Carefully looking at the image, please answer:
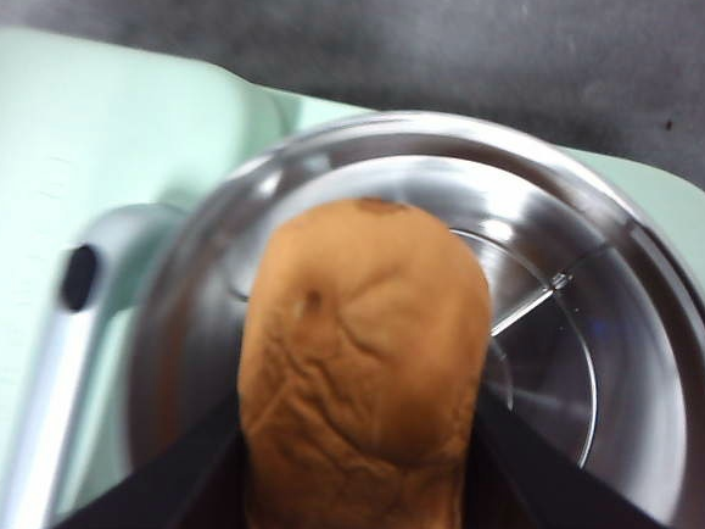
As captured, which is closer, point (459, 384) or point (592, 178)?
point (459, 384)

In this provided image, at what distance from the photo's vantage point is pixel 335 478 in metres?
0.080

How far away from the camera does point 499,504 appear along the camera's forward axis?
0.077 m

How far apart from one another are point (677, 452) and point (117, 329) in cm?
17.6

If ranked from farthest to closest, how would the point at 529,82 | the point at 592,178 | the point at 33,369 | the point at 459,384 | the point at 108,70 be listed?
the point at 529,82 > the point at 108,70 > the point at 33,369 > the point at 592,178 > the point at 459,384

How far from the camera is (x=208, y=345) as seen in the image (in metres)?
0.159

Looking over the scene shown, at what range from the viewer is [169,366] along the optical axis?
160 mm

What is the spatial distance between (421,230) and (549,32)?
0.696ft

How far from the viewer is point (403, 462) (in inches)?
3.13

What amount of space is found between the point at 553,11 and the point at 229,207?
0.638ft

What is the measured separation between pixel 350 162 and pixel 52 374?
0.395 ft

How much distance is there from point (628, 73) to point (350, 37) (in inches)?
5.36

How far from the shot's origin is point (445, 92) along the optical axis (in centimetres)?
27.2

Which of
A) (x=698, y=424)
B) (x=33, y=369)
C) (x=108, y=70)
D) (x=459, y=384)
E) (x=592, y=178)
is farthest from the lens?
(x=108, y=70)

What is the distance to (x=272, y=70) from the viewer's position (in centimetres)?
30.2

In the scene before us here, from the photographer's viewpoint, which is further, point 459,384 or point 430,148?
point 430,148

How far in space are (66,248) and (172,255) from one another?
0.100m

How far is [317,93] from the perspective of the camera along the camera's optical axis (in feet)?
0.962

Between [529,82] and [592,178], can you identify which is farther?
[529,82]

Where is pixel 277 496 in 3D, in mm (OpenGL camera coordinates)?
(-12, -35, -85)

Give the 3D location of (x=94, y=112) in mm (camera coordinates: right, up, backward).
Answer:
(-104, 61, -222)

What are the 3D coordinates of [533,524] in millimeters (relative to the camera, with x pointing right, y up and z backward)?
(22, -32, -68)

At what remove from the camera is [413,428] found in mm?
79
